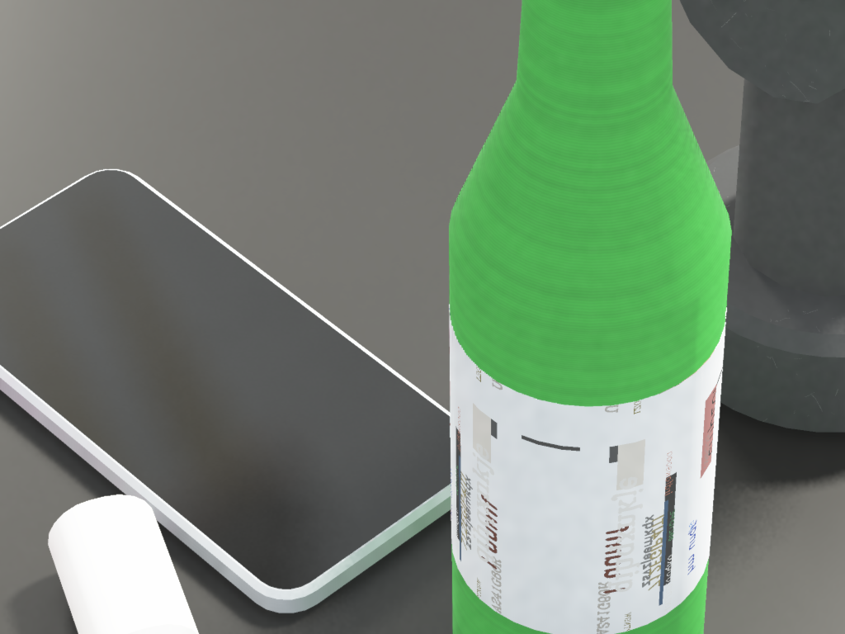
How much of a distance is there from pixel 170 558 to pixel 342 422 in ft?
0.216

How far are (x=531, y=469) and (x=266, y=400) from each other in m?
0.148

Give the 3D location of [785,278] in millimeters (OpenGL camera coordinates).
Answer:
(91, 10, -855)

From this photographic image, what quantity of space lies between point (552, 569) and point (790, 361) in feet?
0.397

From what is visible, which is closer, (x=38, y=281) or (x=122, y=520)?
(x=122, y=520)

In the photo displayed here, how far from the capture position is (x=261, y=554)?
0.831 m

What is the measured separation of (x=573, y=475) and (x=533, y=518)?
18 millimetres

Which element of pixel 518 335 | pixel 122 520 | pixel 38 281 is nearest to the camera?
pixel 518 335

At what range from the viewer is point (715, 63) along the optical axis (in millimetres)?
973

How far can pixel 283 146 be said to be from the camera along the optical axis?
3.115 feet

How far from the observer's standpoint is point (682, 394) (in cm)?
72.5

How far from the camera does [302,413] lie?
86.4cm

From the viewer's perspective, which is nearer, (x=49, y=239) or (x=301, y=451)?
(x=301, y=451)

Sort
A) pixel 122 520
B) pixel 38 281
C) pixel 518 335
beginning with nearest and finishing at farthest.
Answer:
pixel 518 335, pixel 122 520, pixel 38 281

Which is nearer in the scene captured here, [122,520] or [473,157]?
[122,520]

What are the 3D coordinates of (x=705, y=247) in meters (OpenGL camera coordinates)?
(0.059, 0.014, -0.706)

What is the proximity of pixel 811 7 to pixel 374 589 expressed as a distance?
18.0cm

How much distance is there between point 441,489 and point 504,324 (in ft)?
0.469

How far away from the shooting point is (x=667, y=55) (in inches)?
26.81

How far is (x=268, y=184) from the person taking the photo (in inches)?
36.95

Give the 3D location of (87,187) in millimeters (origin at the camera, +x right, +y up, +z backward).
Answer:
(-91, 35, -926)

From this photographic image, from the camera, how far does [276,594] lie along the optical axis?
2.700ft

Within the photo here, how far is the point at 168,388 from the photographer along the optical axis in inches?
34.31
